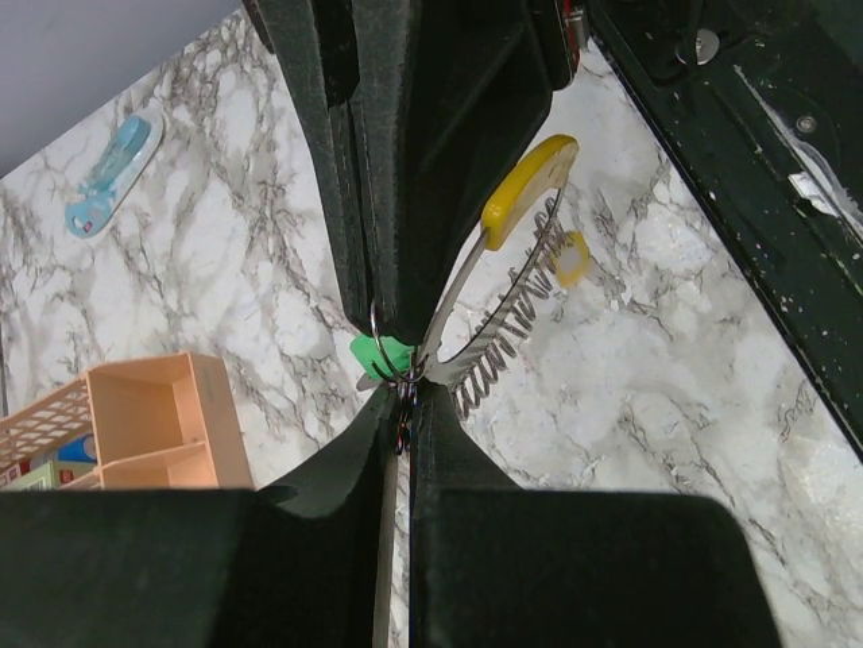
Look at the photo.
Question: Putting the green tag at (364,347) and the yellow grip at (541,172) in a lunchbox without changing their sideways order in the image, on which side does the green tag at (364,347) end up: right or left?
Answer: left

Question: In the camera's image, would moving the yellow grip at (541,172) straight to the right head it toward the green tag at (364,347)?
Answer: no

